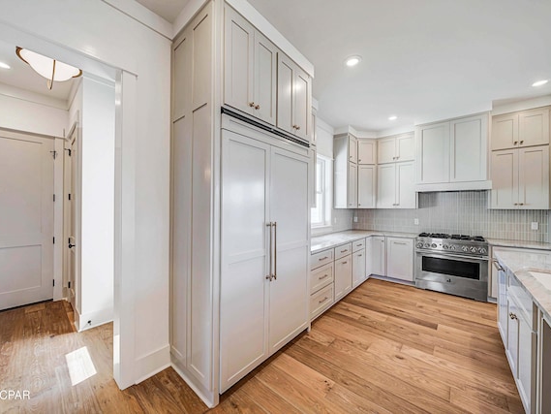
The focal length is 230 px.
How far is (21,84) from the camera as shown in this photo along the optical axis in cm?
276

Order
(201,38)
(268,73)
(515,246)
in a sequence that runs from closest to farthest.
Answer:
(201,38)
(268,73)
(515,246)

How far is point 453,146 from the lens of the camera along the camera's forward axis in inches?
150

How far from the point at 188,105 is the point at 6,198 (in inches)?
121

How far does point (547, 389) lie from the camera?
1.23 m

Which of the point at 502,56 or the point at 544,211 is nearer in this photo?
the point at 502,56

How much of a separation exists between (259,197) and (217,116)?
0.66m

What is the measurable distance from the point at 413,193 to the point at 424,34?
2799 millimetres

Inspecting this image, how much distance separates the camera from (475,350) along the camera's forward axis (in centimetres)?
229

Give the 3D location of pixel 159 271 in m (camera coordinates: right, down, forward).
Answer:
(-0.96, 0.53, 1.87)

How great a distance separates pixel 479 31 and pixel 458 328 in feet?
9.89

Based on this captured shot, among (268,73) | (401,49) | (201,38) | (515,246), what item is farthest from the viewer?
(515,246)

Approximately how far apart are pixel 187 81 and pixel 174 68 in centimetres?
30

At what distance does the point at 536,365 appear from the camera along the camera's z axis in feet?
4.30

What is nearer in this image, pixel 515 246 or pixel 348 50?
pixel 348 50

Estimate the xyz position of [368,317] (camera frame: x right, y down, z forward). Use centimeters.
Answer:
(117, 139, 294)

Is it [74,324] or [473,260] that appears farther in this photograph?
[473,260]

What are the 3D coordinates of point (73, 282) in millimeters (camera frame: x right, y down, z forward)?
(-2692, 1002, 2988)

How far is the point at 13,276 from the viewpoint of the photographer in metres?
2.92

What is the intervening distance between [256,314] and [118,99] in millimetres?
1963

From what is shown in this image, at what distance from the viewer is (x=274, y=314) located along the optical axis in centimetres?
202

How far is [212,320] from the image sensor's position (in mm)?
1534

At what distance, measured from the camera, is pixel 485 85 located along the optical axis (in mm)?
2978
